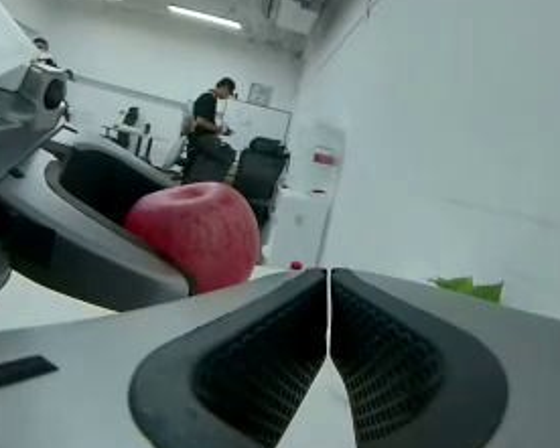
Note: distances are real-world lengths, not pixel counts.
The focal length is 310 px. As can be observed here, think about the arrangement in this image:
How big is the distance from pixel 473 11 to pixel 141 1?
5.40 m

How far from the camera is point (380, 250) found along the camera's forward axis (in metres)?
1.10

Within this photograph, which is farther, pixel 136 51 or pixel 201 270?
pixel 136 51

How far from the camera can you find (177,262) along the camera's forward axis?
0.502 feet

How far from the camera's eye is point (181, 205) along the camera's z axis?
164 millimetres

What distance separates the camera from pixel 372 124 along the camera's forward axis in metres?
1.32

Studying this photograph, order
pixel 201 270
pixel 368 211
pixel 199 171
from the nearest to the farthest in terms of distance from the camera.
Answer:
pixel 201 270
pixel 368 211
pixel 199 171

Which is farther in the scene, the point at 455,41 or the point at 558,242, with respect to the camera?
the point at 455,41

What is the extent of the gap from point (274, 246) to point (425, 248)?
1120 mm

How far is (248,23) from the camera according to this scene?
4081mm

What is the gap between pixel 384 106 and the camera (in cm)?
120.3

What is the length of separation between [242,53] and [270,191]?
9.243 ft

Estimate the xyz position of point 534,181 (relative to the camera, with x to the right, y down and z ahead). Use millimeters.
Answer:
(456, -45, 442)

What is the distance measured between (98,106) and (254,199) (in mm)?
3871

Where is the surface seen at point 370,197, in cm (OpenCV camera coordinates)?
(37.4, -9.9, 125.7)

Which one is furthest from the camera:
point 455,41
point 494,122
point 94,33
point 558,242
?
point 94,33

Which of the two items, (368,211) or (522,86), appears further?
(368,211)

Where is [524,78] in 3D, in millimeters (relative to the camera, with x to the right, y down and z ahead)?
(495, -264, 444)

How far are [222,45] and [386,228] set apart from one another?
4.41m

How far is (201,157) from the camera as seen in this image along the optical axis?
2.29 m

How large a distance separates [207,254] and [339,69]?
2.35m

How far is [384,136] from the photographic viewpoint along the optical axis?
46.31 inches

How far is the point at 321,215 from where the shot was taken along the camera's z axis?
179.6 cm
